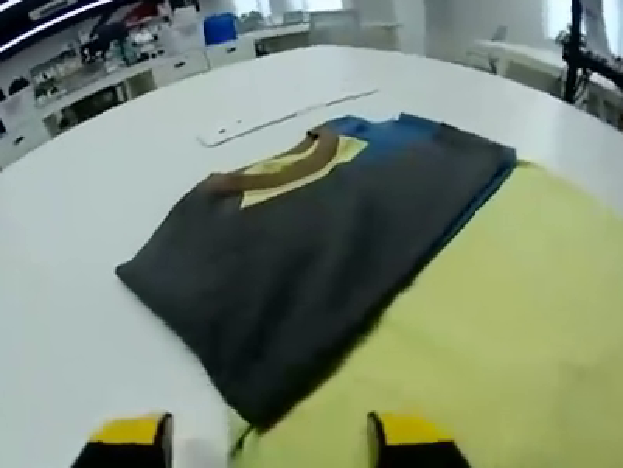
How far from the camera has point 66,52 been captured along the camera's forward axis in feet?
13.217

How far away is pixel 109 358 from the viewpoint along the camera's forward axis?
151 mm

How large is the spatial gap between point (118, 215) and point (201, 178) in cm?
8.9

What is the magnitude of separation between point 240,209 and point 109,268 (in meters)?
0.111

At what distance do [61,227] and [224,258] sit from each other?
8.74 inches

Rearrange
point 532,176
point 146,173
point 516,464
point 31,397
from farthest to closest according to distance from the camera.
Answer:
point 146,173
point 532,176
point 31,397
point 516,464

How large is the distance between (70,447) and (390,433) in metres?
0.155

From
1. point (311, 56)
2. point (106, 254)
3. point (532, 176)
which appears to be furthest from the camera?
point (311, 56)

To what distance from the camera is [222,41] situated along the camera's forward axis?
2185 mm

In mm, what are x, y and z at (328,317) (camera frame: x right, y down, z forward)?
(9, 41, 158)

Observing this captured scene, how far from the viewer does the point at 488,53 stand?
1.746m

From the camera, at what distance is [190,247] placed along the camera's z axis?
213 millimetres

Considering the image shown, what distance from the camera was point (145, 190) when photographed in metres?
0.305

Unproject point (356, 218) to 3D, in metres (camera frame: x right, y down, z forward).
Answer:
(0.031, -0.011, 0.221)

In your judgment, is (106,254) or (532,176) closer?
(106,254)

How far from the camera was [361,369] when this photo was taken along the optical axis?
0.464 feet

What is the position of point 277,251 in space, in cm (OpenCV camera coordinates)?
(-2.1, 1.0, 20.2)

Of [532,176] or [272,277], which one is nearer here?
[272,277]

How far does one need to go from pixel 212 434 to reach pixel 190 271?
10.6 cm

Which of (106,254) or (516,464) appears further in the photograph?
(106,254)

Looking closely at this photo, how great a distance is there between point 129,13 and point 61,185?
20.481 ft

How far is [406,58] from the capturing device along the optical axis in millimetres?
813

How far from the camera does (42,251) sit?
24.5cm
